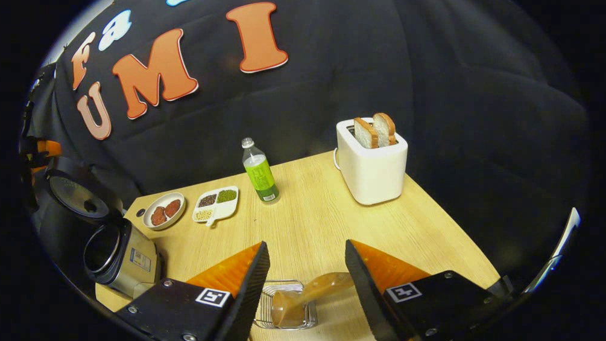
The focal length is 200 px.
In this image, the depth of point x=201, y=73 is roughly 47.9 cm.
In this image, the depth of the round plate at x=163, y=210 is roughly 54.0 cm.
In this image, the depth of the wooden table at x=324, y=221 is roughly 41.5 cm.
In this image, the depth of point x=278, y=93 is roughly 56.9 cm.
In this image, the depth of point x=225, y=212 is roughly 49.2 cm.
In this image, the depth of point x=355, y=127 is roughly 42.7 cm.
